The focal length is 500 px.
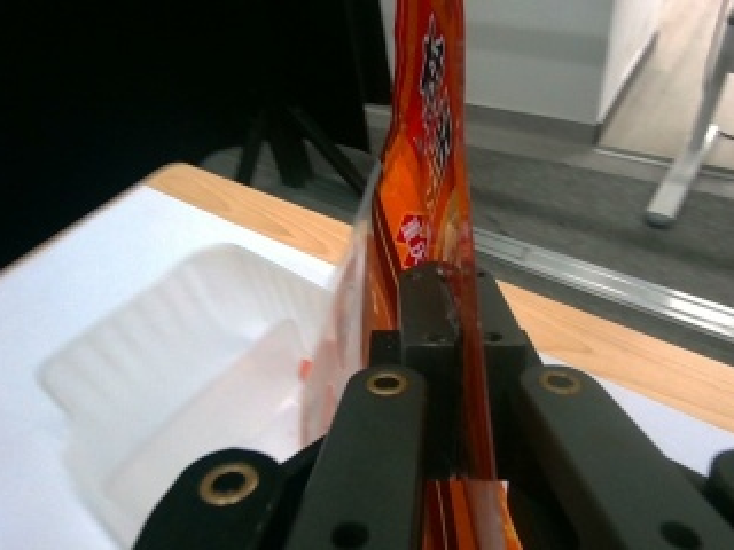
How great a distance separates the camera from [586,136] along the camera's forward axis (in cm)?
146.5

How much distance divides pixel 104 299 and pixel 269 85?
1.111 m

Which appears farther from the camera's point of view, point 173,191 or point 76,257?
point 173,191

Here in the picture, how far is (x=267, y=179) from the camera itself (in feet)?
5.470

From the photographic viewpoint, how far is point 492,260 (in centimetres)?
125.1

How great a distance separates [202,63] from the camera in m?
1.305

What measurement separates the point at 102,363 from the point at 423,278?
0.247 m

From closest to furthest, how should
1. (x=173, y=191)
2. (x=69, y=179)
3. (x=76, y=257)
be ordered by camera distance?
(x=76, y=257) → (x=173, y=191) → (x=69, y=179)

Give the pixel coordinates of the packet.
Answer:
[423,207]

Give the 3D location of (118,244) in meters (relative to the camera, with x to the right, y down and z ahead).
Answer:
(-0.237, -0.030, 0.491)

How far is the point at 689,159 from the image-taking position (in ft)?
4.308

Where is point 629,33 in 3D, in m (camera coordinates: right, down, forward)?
(0.776, -0.716, 1.417)

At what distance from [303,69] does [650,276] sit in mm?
1018

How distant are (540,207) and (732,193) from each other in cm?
51.3

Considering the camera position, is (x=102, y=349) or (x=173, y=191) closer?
(x=102, y=349)

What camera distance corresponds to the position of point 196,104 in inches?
52.72

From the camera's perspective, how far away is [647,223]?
1.249 m

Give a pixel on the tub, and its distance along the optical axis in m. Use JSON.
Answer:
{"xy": [164, 379], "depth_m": 0.325}

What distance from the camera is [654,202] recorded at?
1.221 m
